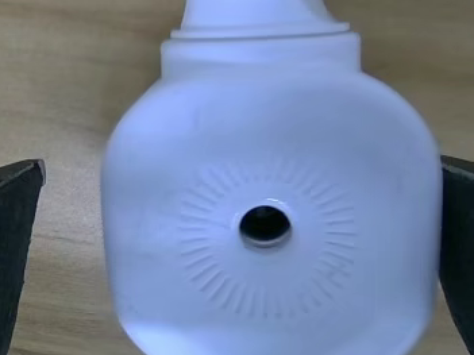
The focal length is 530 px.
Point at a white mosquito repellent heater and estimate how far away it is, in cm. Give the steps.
Pixel: (272, 178)
Endpoints: (116, 128), (427, 128)
Apparent size = 427 - 116 = 311 px
True size: about 4.8 cm
Distance from the camera = focal length * true size / apparent size = 530 * 4.8 / 311 = 8.2 cm
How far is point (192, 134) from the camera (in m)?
0.08
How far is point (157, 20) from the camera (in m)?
0.12
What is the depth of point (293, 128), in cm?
7.8
